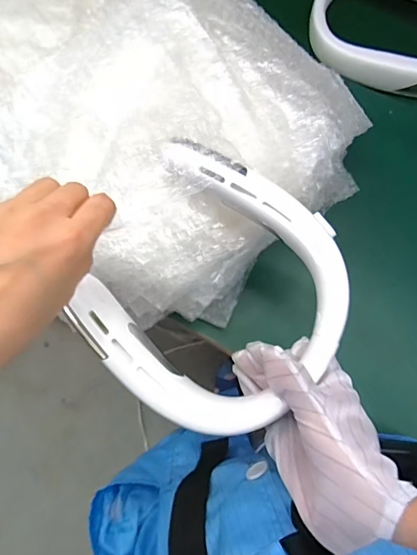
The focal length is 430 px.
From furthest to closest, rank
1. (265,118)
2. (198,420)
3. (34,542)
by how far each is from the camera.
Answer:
(34,542) > (265,118) > (198,420)

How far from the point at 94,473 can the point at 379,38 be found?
1.234 m

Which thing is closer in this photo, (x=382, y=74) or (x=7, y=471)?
(x=382, y=74)

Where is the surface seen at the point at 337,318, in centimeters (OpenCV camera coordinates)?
(8.8, 2.8, 29.1)

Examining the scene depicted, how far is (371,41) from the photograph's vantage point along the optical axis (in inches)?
24.60

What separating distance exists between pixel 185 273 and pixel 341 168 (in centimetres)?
24.8

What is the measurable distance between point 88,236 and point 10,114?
0.230 metres

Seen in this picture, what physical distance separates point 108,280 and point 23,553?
45.03 inches

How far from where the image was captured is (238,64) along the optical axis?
1.241ft

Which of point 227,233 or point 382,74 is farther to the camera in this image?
point 382,74

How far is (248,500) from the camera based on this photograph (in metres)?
0.336

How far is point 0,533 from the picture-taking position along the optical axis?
3.928ft

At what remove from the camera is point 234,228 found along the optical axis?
0.385 meters

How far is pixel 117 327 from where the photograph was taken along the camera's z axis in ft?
1.097

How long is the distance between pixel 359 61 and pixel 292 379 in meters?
0.452

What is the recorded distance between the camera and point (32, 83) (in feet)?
1.304

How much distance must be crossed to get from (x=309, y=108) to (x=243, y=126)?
0.195ft

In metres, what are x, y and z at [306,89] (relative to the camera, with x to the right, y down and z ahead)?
(0.087, -0.166, 0.367)

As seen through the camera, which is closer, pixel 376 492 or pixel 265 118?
pixel 376 492

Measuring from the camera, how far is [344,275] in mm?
291

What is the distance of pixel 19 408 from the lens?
123.2cm

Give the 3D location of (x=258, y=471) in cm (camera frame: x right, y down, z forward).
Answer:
(4.1, 15.6, 35.9)

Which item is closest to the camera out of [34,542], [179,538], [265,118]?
[265,118]
